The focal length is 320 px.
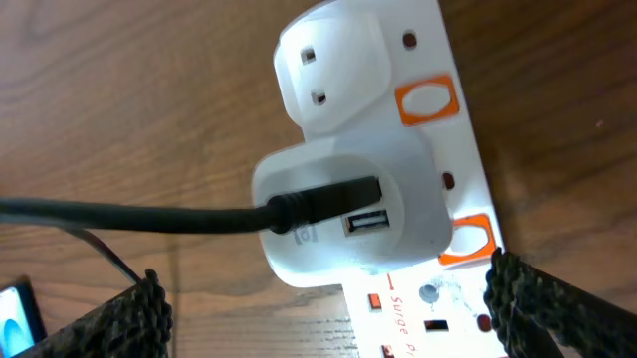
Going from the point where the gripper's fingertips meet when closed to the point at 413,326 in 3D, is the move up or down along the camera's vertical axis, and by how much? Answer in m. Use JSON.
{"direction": "down", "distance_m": 0.025}

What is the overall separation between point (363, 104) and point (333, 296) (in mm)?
102

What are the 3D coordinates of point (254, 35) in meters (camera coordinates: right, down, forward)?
(-0.033, -0.077, 0.175)

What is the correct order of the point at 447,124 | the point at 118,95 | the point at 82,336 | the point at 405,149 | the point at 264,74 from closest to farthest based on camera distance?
the point at 82,336 < the point at 405,149 < the point at 447,124 < the point at 264,74 < the point at 118,95

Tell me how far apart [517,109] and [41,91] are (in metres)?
0.339

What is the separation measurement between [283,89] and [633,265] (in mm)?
151

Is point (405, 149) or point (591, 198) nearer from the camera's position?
point (405, 149)

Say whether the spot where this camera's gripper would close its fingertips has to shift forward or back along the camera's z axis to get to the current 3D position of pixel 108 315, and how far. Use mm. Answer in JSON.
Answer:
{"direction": "back", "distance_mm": 23}

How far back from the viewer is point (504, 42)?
0.423ft

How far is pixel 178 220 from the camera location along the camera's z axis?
58mm

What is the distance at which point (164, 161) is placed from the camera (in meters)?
0.212

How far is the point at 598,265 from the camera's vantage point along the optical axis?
0.404 feet

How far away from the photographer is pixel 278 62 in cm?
13.8

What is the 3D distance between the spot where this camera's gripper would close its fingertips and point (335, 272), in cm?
1.3

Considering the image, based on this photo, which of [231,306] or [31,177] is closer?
[231,306]

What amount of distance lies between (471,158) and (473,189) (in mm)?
12

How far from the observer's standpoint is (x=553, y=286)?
7.2 cm

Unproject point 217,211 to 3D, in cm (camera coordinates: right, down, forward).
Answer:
(-1.8, 0.6, 6.1)

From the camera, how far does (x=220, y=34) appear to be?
0.184 m

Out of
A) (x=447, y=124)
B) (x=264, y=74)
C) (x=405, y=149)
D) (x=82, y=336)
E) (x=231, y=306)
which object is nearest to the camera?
(x=82, y=336)

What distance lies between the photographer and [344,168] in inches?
3.90

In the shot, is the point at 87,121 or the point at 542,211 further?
the point at 87,121

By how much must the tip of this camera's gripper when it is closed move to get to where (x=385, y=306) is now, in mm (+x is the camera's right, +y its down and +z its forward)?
(29, 19, 38)

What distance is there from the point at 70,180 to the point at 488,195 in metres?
0.297

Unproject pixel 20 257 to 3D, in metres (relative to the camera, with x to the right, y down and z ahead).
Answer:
(-0.280, 0.076, 0.303)

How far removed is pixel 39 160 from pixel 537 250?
0.361 m

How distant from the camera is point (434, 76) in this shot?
12.1cm
